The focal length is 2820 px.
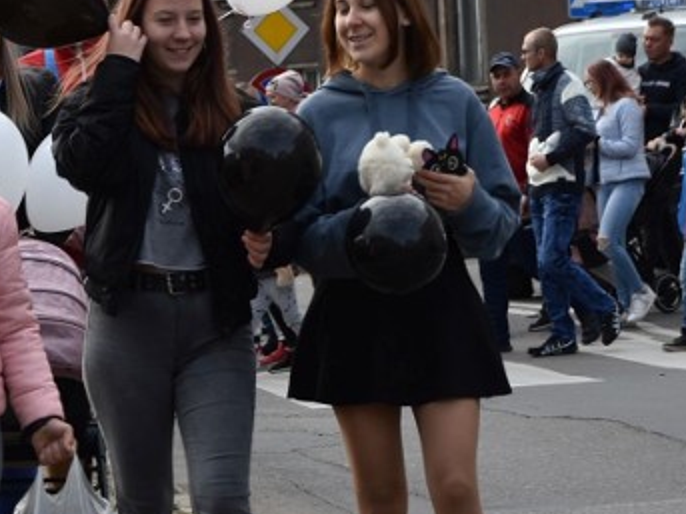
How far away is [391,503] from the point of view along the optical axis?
670 cm

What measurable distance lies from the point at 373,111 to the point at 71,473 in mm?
1195

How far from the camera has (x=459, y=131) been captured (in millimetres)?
6649

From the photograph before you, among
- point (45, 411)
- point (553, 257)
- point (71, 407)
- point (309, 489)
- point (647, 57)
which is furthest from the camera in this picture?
point (647, 57)

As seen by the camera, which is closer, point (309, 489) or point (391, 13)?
point (391, 13)

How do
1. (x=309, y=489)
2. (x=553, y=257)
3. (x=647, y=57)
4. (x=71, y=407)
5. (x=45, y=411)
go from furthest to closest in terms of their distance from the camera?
(x=647, y=57)
(x=553, y=257)
(x=309, y=489)
(x=71, y=407)
(x=45, y=411)

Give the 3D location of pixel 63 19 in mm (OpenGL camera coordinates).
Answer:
(-638, 543, -6444)

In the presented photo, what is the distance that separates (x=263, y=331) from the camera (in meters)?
17.1

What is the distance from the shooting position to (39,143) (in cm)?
780

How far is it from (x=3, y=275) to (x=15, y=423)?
1546mm

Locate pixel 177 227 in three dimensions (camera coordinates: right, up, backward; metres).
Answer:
(-0.38, 0.07, -6.47)

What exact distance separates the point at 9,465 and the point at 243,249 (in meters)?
1.51

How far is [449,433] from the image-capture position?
653cm

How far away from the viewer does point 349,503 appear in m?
11.0

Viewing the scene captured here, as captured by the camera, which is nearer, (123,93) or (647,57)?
(123,93)

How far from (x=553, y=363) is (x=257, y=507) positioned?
526 centimetres

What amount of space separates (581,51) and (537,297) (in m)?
1.92

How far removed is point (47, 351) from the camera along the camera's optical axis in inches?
289

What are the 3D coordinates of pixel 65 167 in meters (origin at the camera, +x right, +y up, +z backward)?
(-0.63, 0.20, -6.37)

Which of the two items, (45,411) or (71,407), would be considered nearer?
(45,411)

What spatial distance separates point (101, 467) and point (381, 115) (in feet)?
6.69

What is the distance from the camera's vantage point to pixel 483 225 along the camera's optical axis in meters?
6.57

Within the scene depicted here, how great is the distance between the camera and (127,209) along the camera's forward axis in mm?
6440
